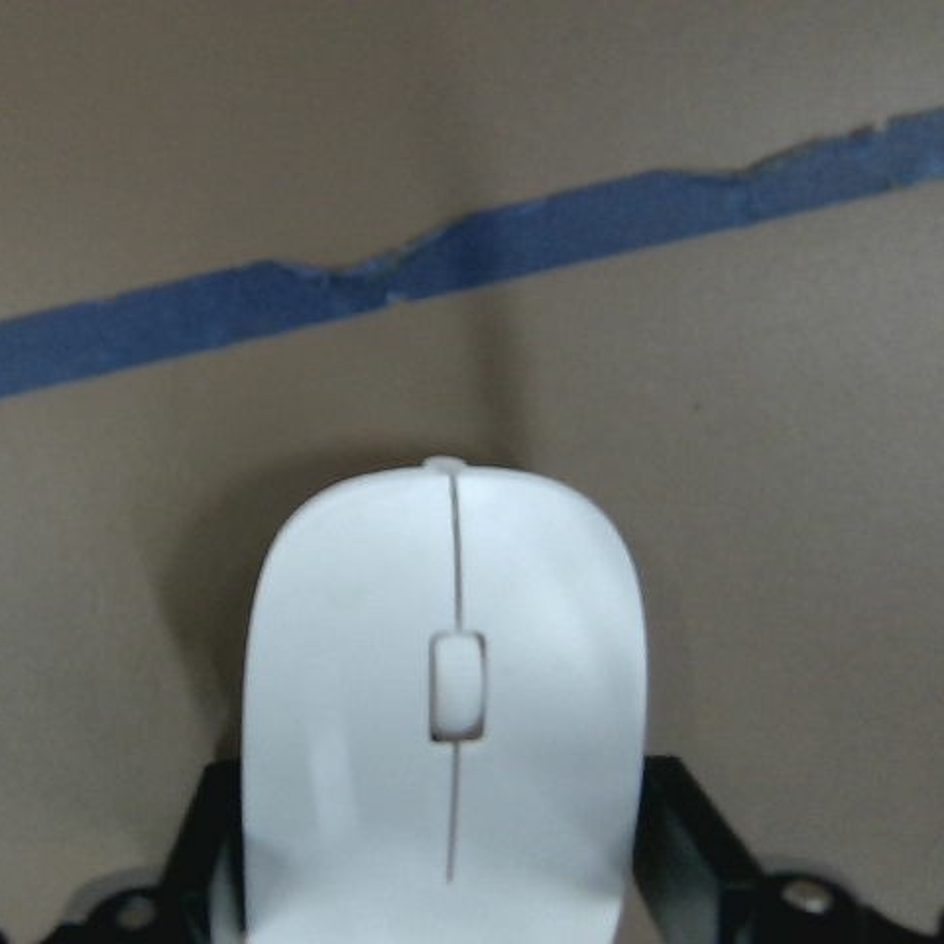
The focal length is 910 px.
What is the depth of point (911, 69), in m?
0.13
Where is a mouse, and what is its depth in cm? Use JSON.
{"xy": [443, 699], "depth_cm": 13.1}
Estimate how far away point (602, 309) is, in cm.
13.4
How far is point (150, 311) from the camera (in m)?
0.13
